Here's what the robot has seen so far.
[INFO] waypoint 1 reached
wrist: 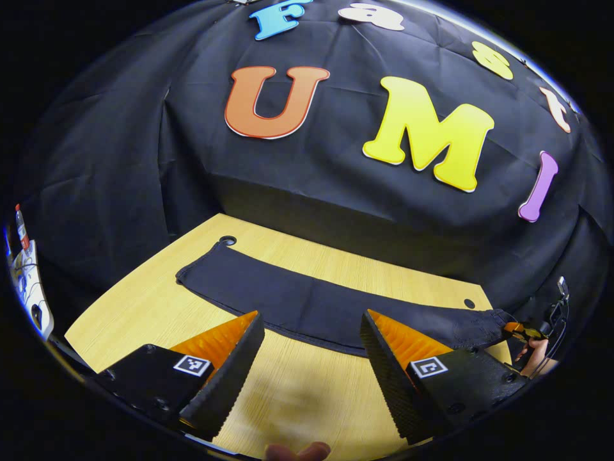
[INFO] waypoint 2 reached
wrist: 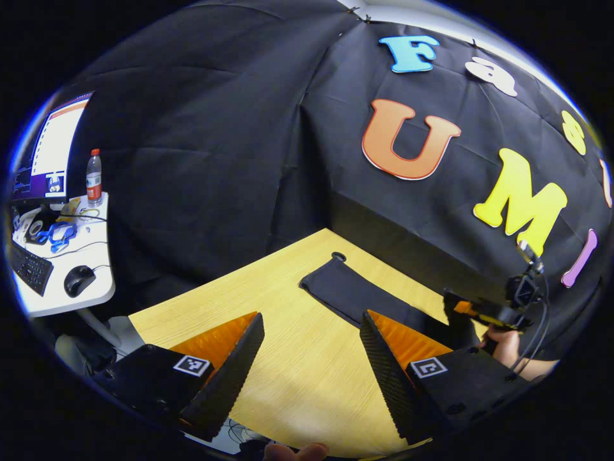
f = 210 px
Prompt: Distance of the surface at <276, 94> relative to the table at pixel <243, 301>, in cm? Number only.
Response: 72.6

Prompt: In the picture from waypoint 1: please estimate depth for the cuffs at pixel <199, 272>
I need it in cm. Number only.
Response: 42.5

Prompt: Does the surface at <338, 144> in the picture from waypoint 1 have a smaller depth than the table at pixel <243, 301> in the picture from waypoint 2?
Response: No

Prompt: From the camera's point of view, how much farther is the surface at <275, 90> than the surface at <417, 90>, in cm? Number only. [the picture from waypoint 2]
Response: 10.5

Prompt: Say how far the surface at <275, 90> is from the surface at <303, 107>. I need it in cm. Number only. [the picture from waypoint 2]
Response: 13.3

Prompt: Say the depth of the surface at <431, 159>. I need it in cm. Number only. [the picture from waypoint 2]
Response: 50.7

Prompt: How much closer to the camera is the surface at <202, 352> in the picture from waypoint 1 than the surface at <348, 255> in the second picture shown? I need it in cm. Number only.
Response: 60.8

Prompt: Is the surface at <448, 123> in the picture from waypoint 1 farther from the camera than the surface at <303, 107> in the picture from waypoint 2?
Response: No

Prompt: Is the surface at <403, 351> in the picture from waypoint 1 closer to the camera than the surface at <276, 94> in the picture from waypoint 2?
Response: Yes

